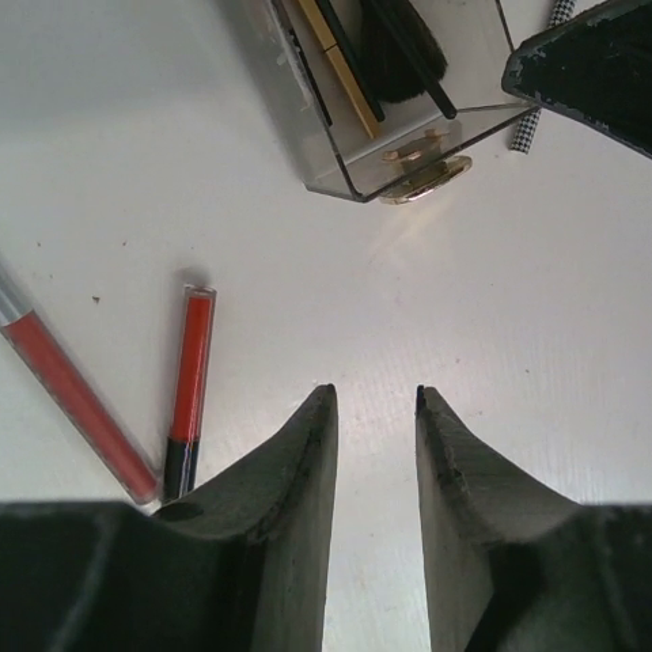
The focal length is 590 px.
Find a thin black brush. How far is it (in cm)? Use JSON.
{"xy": [405, 60], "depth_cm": 24.2}
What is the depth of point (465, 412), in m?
0.322
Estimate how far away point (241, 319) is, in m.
0.258
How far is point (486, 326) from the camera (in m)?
0.314
